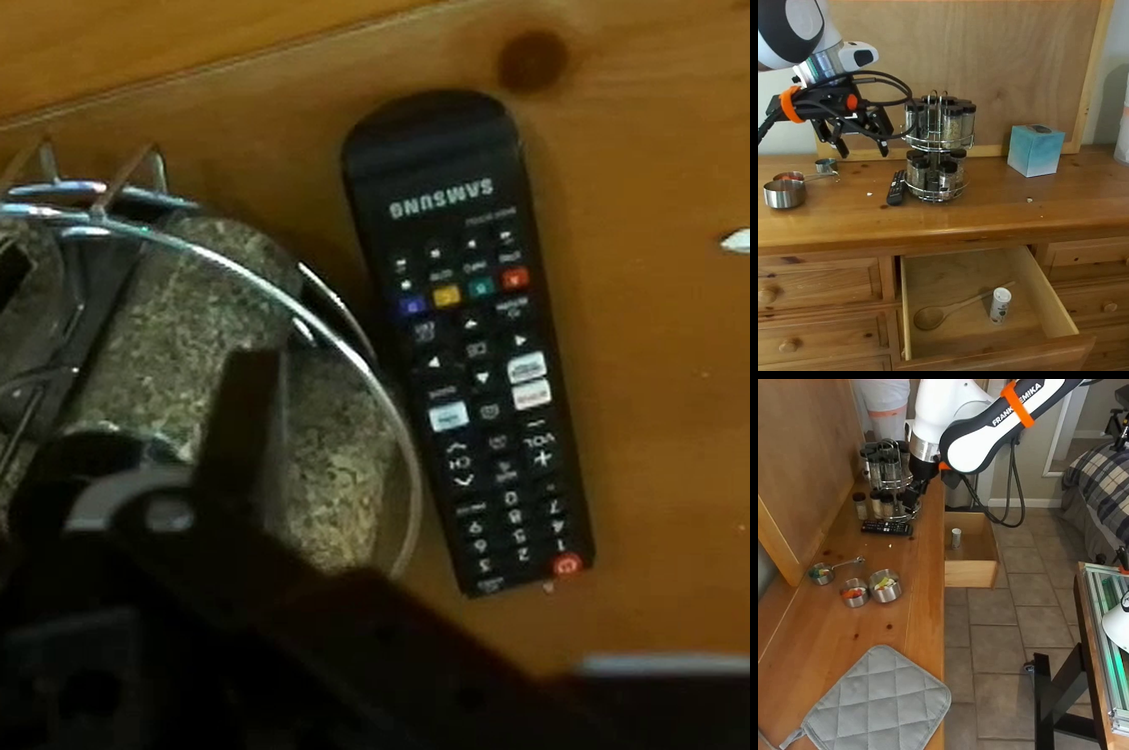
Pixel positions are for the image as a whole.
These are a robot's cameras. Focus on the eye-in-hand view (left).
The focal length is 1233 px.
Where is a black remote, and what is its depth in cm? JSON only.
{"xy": [471, 345], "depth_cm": 32.4}
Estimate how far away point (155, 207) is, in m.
0.326
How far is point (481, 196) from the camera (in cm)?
30.2
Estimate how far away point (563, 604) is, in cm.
42.6
